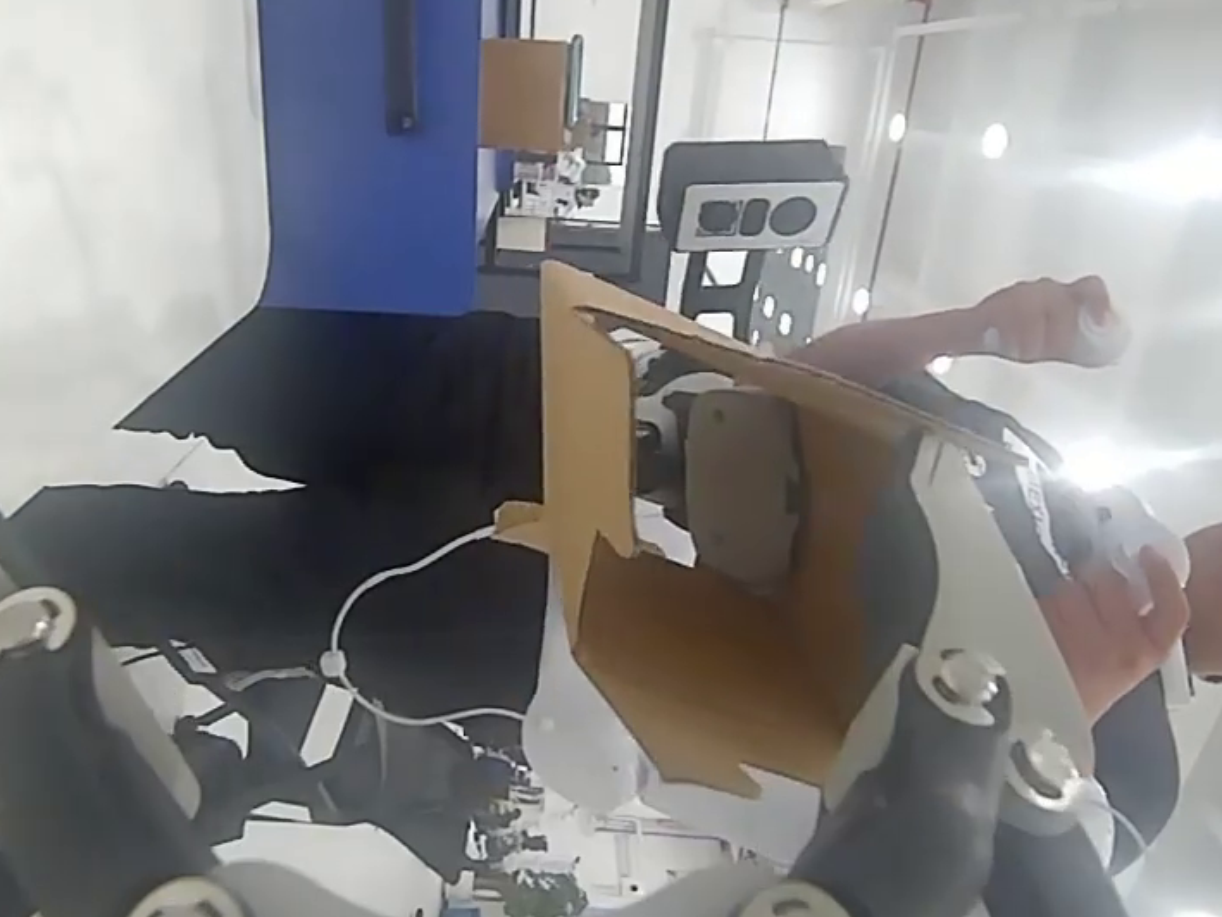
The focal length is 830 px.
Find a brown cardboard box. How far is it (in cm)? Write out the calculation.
Location: (521, 73)
Edges: (522, 150), (527, 40)
Apparent size = sqrt((527 - 522)^2 + (150 - 40)^2) = 110 px
True size ≈ 8.3 cm
Distance from the camera = focal length * true size / apparent size = 830 * 8.3 / 110 = 62.6 cm
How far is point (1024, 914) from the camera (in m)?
0.072
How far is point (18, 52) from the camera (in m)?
0.304
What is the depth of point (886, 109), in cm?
730.5
